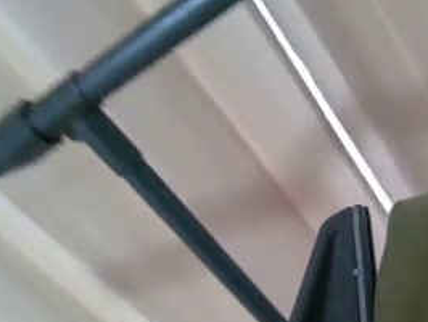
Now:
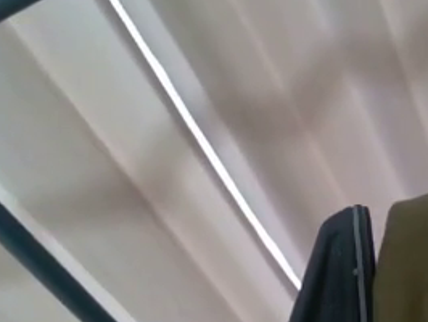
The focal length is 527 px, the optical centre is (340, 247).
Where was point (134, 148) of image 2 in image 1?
[281, 153]
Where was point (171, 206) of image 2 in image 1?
[316, 206]
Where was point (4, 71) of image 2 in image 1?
[170, 88]
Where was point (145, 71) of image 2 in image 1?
[293, 76]
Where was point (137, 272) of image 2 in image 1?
[283, 271]
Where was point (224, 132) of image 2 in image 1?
[367, 130]
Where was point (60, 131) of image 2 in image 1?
[217, 140]
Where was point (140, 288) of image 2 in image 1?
[286, 286]
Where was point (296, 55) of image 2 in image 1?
out of view
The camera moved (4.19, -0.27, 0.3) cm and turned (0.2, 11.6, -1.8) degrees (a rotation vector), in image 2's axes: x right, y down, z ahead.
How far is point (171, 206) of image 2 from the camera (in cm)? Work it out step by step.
Match in image 1: (316, 206)
Lens distortion: small
Without the rotation = (316, 206) rotated by (-0.2, -11.6, 1.8) degrees = (208, 204)
Disparity in x = 208 - 171 = 37 px
Pixels from centre = 208 - 340 = -132 px
Depth = (focal length * move right - pixels from centre * move ahead) / disparity = (527 * 4.19 - (-132) * 0.3) / 37 = (2208.13 - (-39.6)) / 37 = 2247.73 / 37 = 60.7 cm
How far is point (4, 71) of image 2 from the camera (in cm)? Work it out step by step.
Match in image 1: (170, 88)
Lens distortion: too large to triangulate
Estimated depth ≈ 48.4 cm
